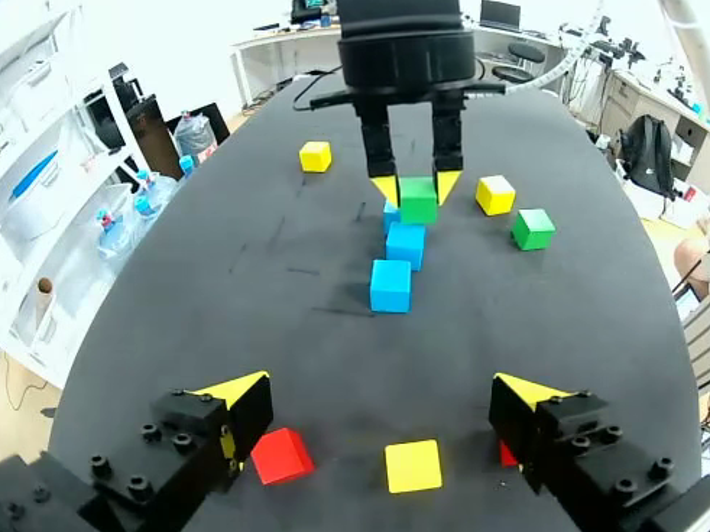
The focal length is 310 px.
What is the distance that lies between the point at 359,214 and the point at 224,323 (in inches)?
6.92

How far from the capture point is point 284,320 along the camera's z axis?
9.86 inches

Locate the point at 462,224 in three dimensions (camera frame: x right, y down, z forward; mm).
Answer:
(110, -43, 299)

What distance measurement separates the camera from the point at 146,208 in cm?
97.4

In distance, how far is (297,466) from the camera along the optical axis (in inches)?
5.95

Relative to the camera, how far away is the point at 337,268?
28.0 centimetres

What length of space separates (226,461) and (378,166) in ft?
0.687

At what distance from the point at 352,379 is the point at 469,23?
2.858m

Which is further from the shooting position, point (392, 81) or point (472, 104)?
point (472, 104)

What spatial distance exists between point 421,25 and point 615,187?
1.347ft

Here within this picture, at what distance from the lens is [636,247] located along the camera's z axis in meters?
0.250

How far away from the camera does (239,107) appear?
8.462 ft

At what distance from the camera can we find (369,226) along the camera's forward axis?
31.0 cm

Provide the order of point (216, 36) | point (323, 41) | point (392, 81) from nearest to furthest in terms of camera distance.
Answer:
point (392, 81) → point (216, 36) → point (323, 41)

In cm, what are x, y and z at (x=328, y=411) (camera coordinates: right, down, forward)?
(-2.0, 10.3, 19.9)

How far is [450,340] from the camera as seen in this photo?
0.730ft

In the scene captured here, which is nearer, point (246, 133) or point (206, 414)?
point (206, 414)

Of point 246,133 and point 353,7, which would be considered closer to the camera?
point 353,7

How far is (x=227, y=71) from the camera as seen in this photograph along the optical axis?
2258mm

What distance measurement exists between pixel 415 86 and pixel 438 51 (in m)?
0.020

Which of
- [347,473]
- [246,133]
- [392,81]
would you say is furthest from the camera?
[246,133]

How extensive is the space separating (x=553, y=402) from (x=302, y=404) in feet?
0.587

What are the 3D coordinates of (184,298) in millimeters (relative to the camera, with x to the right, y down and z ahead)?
(-176, 33, 277)
